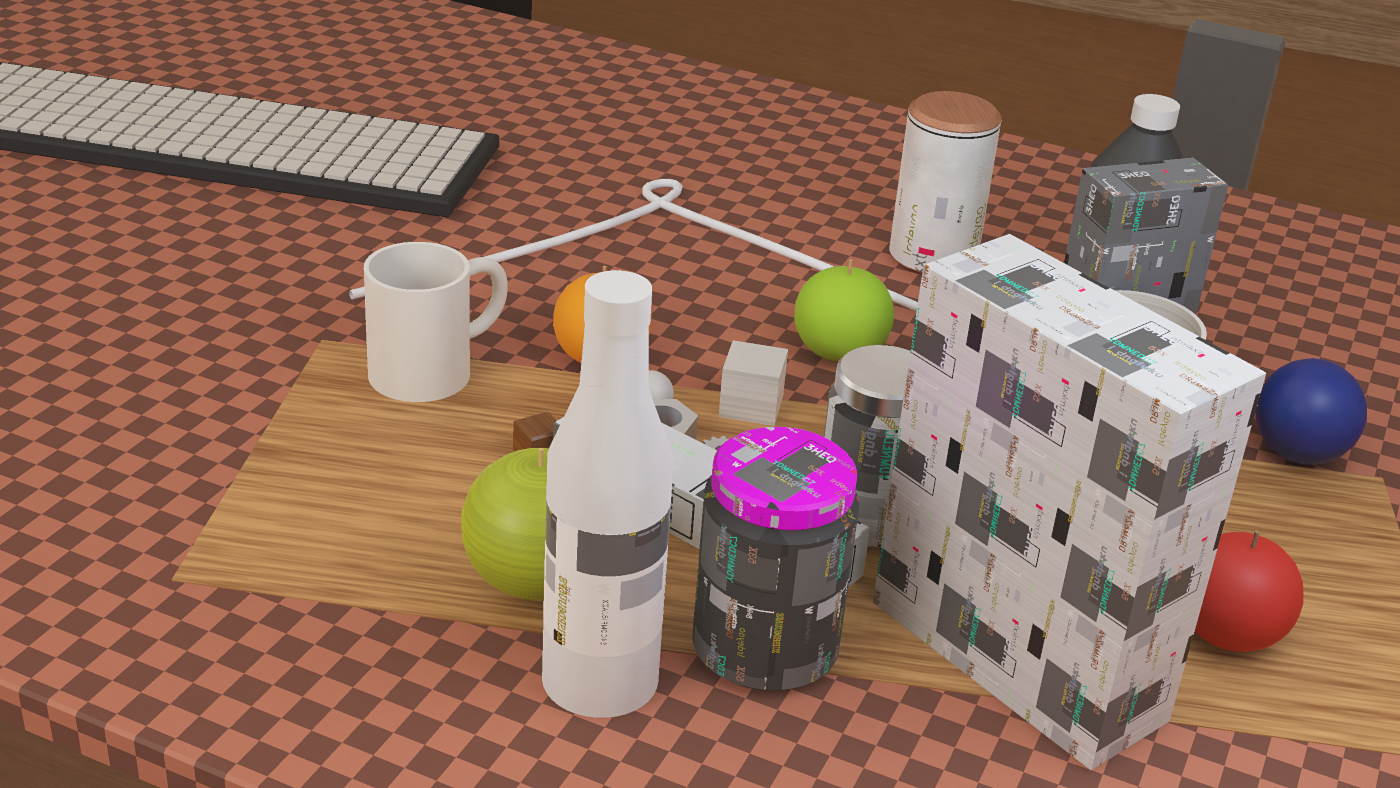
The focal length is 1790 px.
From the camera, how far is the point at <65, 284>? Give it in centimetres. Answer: ~122.6 centimeters
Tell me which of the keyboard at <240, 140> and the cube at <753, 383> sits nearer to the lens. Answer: The cube
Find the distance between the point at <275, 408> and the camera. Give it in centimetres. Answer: ~111.6 centimeters
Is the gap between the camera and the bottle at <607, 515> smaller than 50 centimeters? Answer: No
